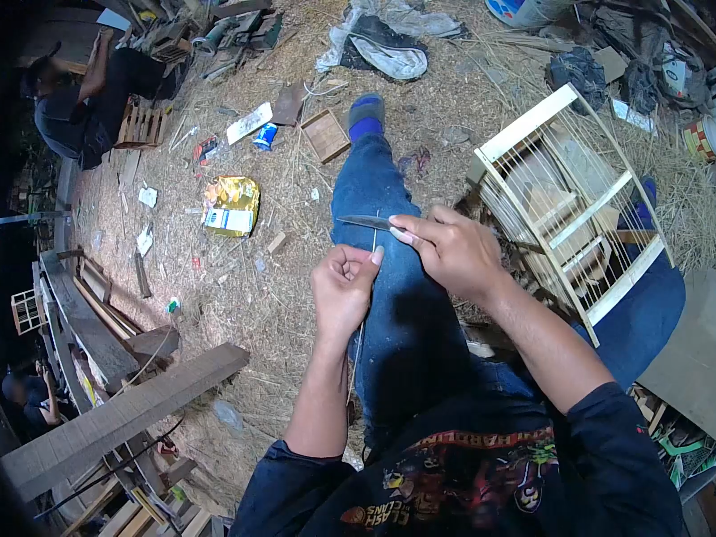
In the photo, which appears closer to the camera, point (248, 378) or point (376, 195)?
point (376, 195)

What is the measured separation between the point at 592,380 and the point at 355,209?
37.5 centimetres

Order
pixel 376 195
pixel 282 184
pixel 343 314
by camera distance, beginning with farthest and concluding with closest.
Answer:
pixel 282 184 > pixel 376 195 > pixel 343 314

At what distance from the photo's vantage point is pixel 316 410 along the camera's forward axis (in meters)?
0.339

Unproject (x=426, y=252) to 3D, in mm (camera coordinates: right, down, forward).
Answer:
(82, -19, 321)

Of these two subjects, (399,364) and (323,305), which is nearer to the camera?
(323,305)

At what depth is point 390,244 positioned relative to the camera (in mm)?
351

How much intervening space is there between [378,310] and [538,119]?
0.355 m

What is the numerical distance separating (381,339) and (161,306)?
51.50 inches

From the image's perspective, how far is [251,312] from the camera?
963mm

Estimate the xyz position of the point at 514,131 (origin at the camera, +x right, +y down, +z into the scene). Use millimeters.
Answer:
(207, -188, 296)

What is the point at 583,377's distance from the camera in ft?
0.729

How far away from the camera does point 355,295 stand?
319mm

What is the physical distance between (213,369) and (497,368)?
849 mm

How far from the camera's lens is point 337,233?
409 mm

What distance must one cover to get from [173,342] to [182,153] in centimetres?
88.3

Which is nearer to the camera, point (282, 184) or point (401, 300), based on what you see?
point (401, 300)

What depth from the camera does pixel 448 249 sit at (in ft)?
0.947

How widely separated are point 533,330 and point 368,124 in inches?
27.40

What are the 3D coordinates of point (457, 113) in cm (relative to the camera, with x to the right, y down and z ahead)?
(28.9, -47.3, 70.2)

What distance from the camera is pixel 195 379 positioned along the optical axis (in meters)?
0.716

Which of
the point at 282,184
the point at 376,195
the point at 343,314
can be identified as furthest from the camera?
the point at 282,184

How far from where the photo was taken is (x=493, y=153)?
1.018 feet
